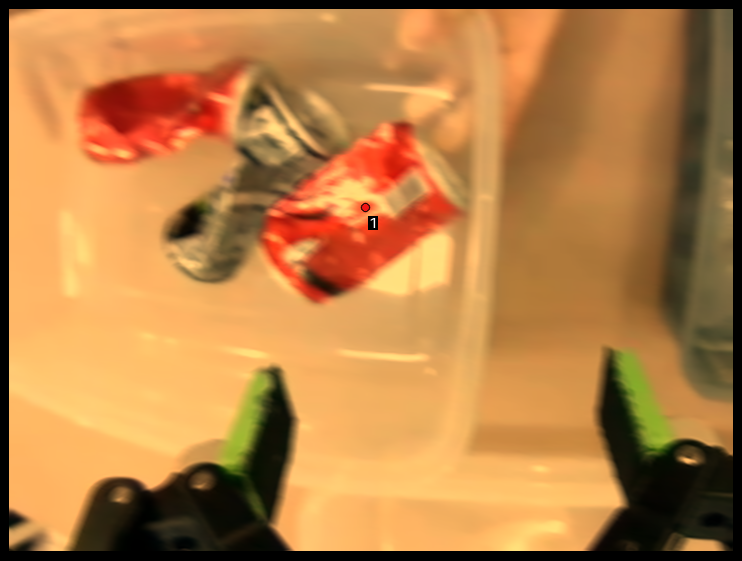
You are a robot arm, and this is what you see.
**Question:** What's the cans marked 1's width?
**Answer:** 2.2 inches

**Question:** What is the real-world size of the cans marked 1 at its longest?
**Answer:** 3.7 inches

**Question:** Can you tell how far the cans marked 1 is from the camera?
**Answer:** 10.0 inches

